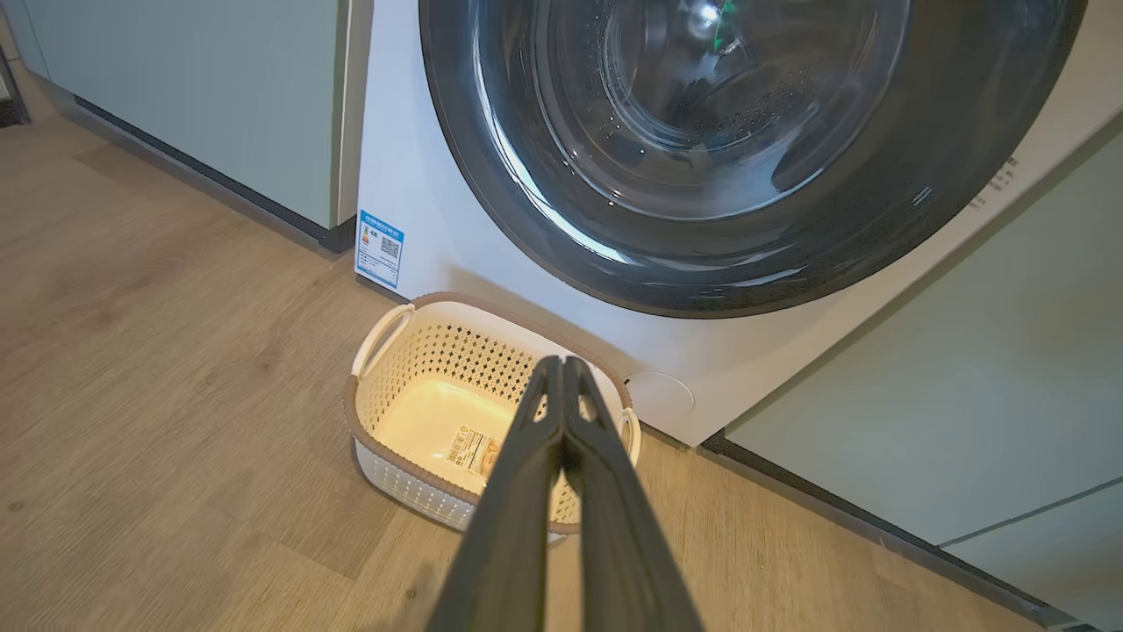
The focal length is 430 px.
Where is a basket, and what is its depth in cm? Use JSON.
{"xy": [450, 352], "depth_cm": 59.1}
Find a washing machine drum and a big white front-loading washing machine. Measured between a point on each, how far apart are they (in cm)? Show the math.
Washing machine drum: pixel (719, 150), depth ≈ 40.6 cm
Big white front-loading washing machine: pixel (684, 172), depth ≈ 42.8 cm
Offset in the image plane ≈ 3.1 cm
Depth offset = 42.8 - 40.6 = 2.2 cm
Distance = sqrt(offset in the image plane^2 + depth offset^2) = sqrt(3.1^2 + 2.2^2) = 3.8 cm
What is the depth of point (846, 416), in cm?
54.4
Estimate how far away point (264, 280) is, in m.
0.65
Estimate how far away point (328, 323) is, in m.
0.63
